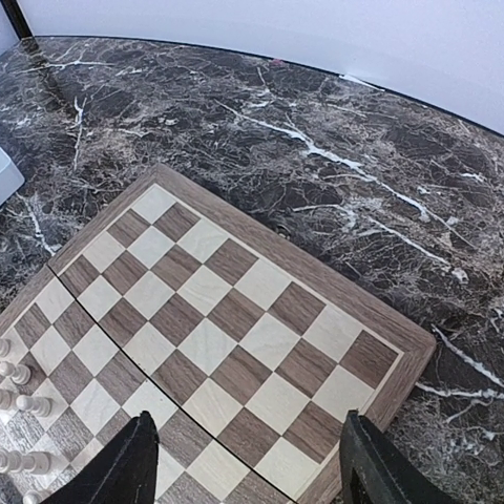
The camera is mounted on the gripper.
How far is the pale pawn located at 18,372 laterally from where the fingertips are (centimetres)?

17.8 left

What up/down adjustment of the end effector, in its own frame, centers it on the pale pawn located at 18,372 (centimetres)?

9.5 down

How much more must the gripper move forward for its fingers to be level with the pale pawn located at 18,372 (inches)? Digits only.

4.1

